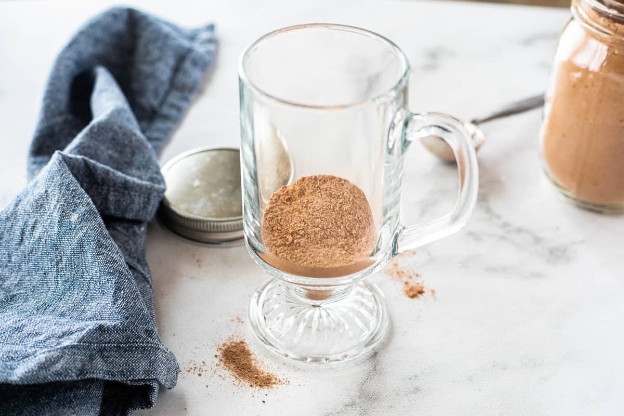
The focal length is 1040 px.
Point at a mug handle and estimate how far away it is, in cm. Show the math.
Position in the image: (464, 169)
Endpoints: (434, 240), (447, 115)
Span in the image = √((447 − 434)² + (240 − 115)²) = 126 px
Physical span ≈ 5.5 cm
Depth = focal length × physical span ÷ span in the image = 1040 × 5.5 ÷ 126 = 45.4 cm
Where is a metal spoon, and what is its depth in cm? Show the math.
Position in the image: (477, 131)
Endpoints: (430, 152), (543, 95)
Span in the image = √((543 − 430)² + (152 − 95)²) = 127 px
Physical span ≈ 7.3 cm
Depth = focal length × physical span ÷ span in the image = 1040 × 7.3 ÷ 127 = 59.8 cm
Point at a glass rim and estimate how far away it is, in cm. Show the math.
Position in the image: (327, 27)
Endpoints: (238, 63), (408, 63)
Span in the image = 408 − 238 = 170 px
Physical span ≈ 7.4 cm
Depth = focal length × physical span ÷ span in the image = 1040 × 7.4 ÷ 170 = 45.3 cm
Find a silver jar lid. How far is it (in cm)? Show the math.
Position in the image: (203, 195)
Endpoints: (200, 147), (209, 243)
Span in the image = √((209 − 200)² + (243 − 147)²) = 96 px
Physical span ≈ 5.1 cm
Depth = focal length × physical span ÷ span in the image = 1040 × 5.1 ÷ 96 = 55.2 cm
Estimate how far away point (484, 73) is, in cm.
67.0
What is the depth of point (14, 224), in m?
0.491
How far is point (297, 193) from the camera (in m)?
0.469
